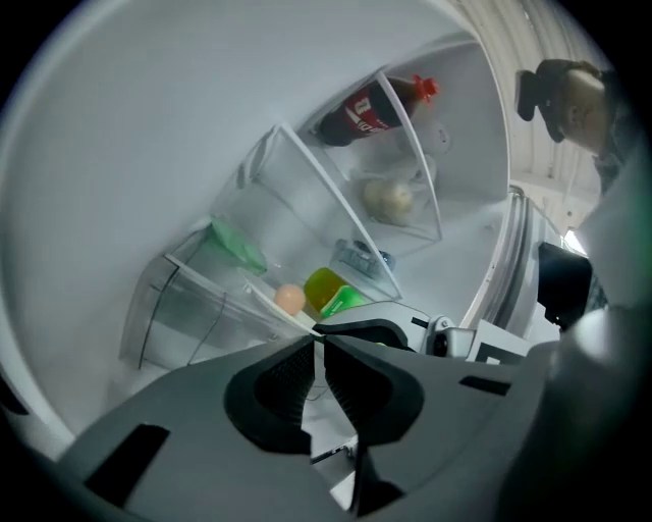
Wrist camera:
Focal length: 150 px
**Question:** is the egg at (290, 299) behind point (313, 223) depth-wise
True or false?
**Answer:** False.

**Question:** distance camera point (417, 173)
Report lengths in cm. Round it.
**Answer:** Its depth is about 37 cm.

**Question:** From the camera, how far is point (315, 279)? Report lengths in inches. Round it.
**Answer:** 17 in or so.

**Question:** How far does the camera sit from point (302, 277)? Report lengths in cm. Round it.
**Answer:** The camera is 50 cm from point (302, 277).

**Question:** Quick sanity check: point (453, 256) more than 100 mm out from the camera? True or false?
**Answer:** True.

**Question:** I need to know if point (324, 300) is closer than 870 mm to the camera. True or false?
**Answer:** True.

